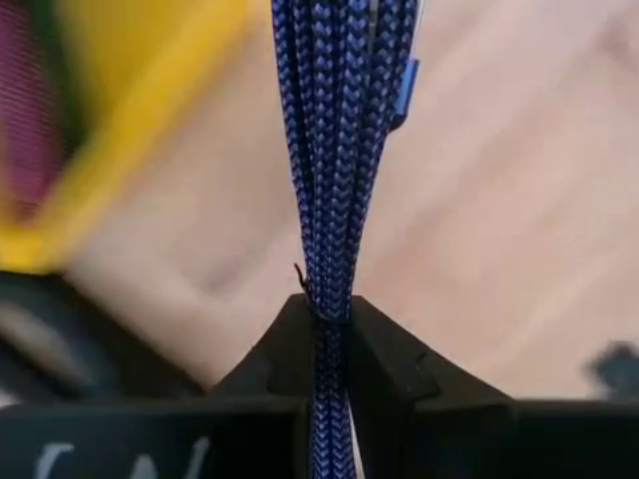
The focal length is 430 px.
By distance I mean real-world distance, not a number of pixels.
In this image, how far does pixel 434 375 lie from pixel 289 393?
0.89 inches

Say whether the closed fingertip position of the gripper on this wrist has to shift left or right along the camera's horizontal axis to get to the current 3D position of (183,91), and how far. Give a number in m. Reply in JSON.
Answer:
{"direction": "left", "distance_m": 0.053}

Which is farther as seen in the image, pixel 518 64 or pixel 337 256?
pixel 518 64

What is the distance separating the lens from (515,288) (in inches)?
9.41

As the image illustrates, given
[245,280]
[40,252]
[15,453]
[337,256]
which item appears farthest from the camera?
[245,280]

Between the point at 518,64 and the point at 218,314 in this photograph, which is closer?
the point at 518,64

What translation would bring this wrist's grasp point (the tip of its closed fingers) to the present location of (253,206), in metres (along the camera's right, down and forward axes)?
(-0.037, -0.037, 0.114)

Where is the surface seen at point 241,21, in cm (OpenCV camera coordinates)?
(-2.8, -7.8, 15.2)

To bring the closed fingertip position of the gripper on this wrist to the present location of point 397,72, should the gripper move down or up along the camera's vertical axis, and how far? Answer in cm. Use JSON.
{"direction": "up", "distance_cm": 5.0}

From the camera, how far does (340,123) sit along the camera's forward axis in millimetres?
78

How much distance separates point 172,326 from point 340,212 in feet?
0.61

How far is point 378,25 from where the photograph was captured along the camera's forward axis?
75 millimetres

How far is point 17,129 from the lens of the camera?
147 millimetres

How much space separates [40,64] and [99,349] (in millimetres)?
139

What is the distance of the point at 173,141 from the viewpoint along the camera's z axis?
21.5cm

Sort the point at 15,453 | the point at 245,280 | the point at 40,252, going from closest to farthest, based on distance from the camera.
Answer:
the point at 15,453, the point at 40,252, the point at 245,280

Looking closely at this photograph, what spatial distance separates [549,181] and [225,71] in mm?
171

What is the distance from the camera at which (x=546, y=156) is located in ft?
0.73

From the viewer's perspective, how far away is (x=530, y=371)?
25.2 cm

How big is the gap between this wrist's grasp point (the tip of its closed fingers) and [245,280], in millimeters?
132

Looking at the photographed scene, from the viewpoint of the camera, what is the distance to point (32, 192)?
15.7 centimetres

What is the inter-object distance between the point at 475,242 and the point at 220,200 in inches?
5.35

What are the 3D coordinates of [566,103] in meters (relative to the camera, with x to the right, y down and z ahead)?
(0.119, -0.066, 0.216)

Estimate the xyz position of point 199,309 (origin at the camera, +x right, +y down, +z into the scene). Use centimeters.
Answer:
(-6.8, 3.9, 23.8)

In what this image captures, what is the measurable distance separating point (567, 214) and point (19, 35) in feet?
0.83

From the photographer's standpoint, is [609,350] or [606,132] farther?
[609,350]

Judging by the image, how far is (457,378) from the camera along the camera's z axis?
0.07 metres
